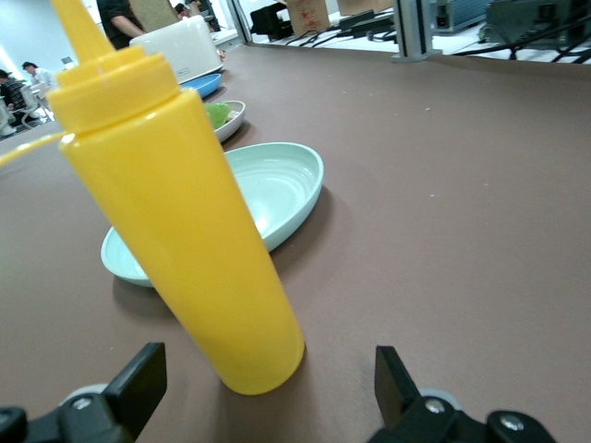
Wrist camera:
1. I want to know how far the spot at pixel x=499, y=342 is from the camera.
Seen from the camera, the spot at pixel x=499, y=342 lies at a depth of 15.8 centimeters.
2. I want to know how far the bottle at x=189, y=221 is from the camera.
Seen from the camera, the bottle at x=189, y=221 lies at a depth of 11.8 centimeters.
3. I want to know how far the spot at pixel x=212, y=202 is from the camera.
Seen from the camera, the spot at pixel x=212, y=202 lies at a depth of 12.3 centimeters.
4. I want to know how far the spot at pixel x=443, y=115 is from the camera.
Seen from the camera, the spot at pixel x=443, y=115 lies at a depth of 36.7 centimeters.
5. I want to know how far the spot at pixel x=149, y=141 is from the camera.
Seen from the camera, the spot at pixel x=149, y=141 lies at a depth of 10.3 centimeters.
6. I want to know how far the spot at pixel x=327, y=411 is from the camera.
Seen from the camera, the spot at pixel x=327, y=411 lies at a depth of 15.6 centimeters.
